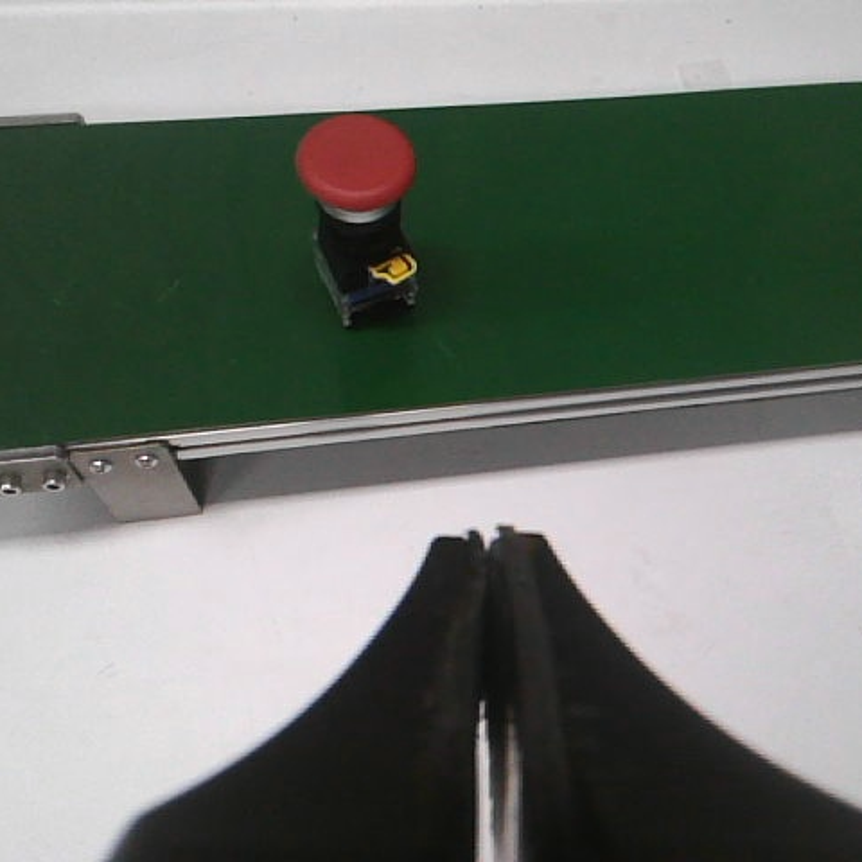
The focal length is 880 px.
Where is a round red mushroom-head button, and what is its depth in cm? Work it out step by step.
Location: (354, 160)
Edge pixels: (295, 162), (413, 162)
Apparent span = 413 − 295 = 118 px
Physical span ≈ 3.7 cm
Depth = focal length × physical span / apparent span = 880 × 3.7 / 118 = 27.6 cm
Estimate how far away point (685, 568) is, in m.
0.377
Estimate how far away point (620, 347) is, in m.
0.343
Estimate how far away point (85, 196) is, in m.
0.356
